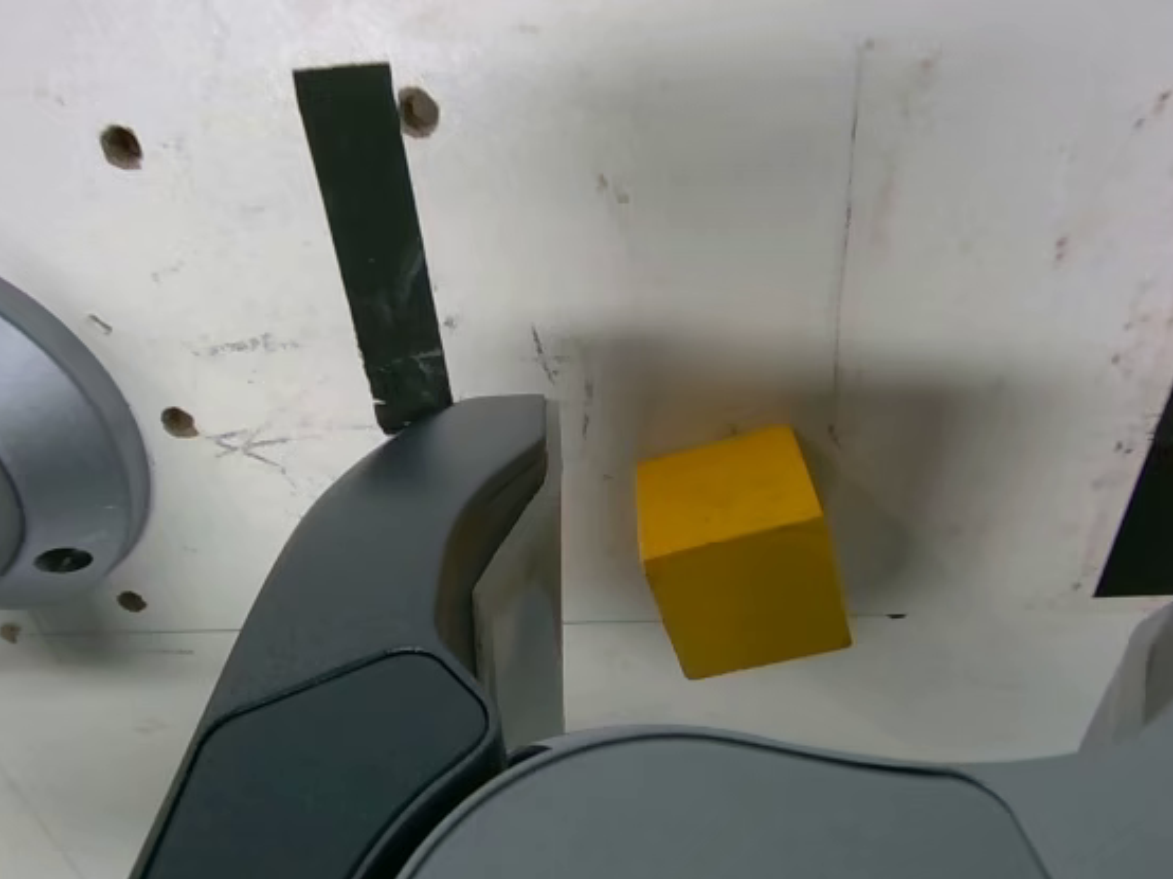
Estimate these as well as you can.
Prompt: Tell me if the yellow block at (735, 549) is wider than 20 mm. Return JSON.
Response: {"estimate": true}

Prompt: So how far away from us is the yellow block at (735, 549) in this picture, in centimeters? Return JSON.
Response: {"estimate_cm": 17.1}

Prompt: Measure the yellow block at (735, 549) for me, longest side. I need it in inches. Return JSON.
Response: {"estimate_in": 2.1}

